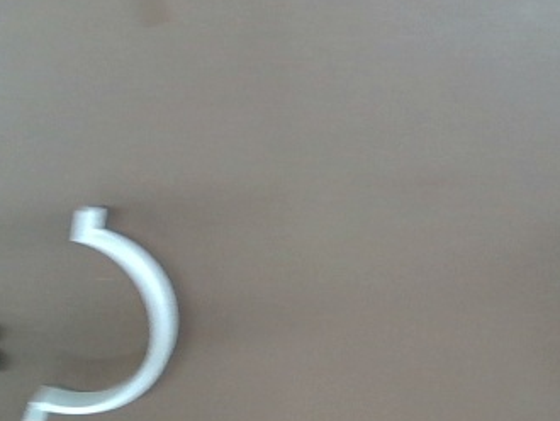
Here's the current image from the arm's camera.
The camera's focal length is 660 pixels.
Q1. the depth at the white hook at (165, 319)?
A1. 54.6 centimeters

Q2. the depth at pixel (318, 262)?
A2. 54.3 centimeters

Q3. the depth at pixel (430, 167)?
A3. 52.3 centimeters

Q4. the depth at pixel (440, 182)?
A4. 52.5 centimeters

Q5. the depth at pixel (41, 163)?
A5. 53.6 centimeters

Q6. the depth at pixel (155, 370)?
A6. 55.6 centimeters

